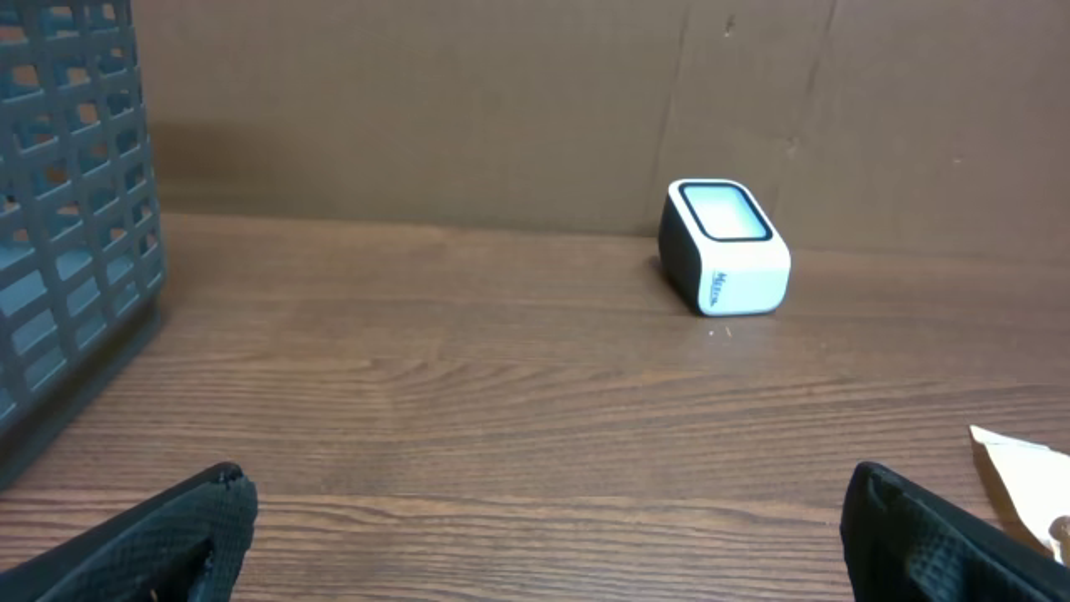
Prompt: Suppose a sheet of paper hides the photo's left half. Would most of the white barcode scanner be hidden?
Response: no

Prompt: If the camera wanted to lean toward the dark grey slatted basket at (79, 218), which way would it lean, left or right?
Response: left

